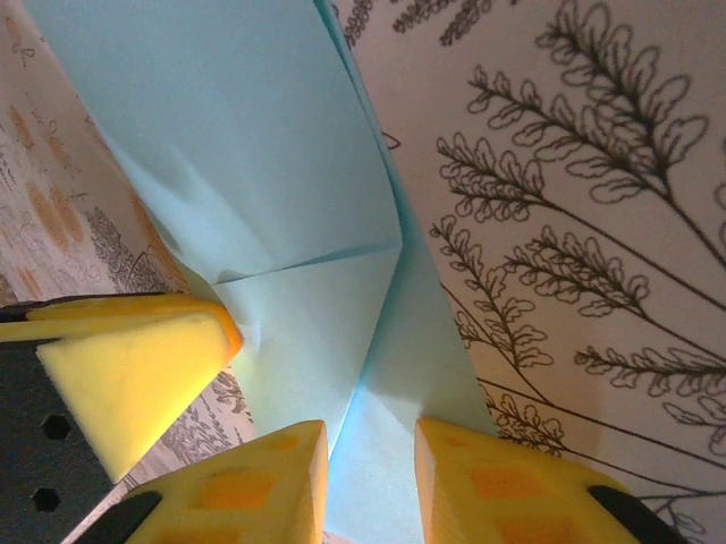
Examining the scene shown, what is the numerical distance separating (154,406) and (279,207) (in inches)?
2.30

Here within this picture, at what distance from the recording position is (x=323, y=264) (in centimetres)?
8.9

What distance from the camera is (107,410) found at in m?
0.099

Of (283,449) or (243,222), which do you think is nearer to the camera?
(283,449)

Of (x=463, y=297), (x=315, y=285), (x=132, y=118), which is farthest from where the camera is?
(x=132, y=118)

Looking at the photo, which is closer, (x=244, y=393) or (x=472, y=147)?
(x=472, y=147)

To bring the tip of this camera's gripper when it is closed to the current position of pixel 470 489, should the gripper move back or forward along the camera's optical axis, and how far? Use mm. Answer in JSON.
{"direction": "back", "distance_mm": 30}

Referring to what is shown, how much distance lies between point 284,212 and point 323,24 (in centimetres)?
3.7

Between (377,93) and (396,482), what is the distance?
0.092 metres

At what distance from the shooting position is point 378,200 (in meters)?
0.072

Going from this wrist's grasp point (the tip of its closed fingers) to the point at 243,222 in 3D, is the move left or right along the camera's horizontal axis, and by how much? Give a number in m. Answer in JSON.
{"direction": "left", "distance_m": 0.030}

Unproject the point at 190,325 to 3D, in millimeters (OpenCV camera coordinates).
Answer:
(-46, 14, 115)

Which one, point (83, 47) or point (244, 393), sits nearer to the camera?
point (83, 47)

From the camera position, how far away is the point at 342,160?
0.074 m

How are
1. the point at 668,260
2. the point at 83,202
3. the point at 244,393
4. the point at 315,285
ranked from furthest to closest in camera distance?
the point at 83,202 > the point at 244,393 > the point at 315,285 > the point at 668,260

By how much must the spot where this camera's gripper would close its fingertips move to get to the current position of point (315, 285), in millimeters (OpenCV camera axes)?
(-12, -33, 1)

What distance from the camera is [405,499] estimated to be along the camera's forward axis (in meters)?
0.111

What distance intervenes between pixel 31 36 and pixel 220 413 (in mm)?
147

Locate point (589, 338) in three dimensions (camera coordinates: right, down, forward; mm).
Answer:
(30, 9, 59)

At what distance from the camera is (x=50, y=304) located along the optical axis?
143 mm

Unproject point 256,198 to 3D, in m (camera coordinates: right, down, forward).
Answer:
(-0.023, -0.016, 0.095)

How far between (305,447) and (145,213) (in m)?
0.100

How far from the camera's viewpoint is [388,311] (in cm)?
8.3

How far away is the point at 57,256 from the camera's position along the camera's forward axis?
0.262 m

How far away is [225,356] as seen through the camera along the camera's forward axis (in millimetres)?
121

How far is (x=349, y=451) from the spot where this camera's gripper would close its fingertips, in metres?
0.030

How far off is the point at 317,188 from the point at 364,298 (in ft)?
0.074
